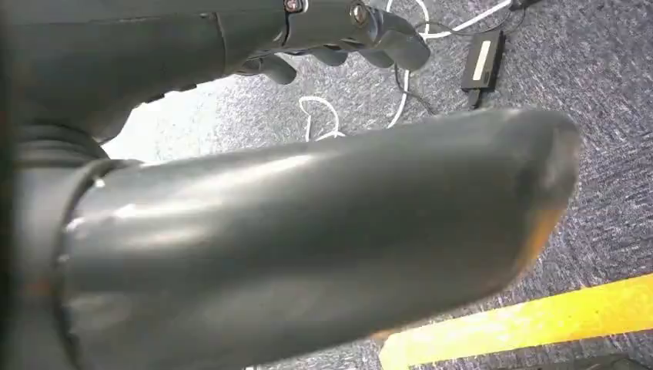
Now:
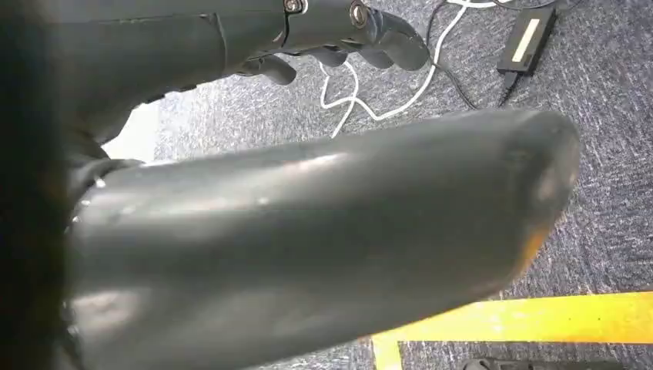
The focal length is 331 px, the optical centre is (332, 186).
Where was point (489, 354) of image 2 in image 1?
[500, 366]
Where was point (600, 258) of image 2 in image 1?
[585, 251]
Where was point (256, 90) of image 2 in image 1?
[244, 138]
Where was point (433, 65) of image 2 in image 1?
[404, 93]
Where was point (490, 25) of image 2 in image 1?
[449, 51]
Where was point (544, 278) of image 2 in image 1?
[538, 279]
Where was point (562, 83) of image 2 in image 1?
[521, 94]
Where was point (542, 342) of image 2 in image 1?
[548, 345]
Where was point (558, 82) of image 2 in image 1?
[517, 93]
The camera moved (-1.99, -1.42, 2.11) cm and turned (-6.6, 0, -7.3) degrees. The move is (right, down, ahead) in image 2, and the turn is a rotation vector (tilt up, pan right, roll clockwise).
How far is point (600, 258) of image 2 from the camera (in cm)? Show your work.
Match in image 1: (585, 251)
Lens distortion: small
With the camera's turn undone = (585, 251) rotated by (6.6, 0, 7.3) degrees = (572, 243)
Shift in x = 572 - 600 = -28 px
Pixels from centre = 572 - 332 = 240 px
Depth = (focal length · move right - pixels from centre · move ahead) / shift = (331 · (-1.99) - 240 · 2.11) / (-28) = (-658.69 - 506.4) / (-28) = -1165.09 / (-28) = 41.6 cm
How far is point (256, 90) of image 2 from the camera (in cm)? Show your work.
Match in image 1: (244, 138)
Lens distortion: small
With the camera's turn undone = (244, 138) rotated by (6.6, 0, 7.3) degrees = (251, 87)
Shift in x = 251 - 256 = -5 px, too small to triangulate
Estimated depth ≈ 105.6 cm
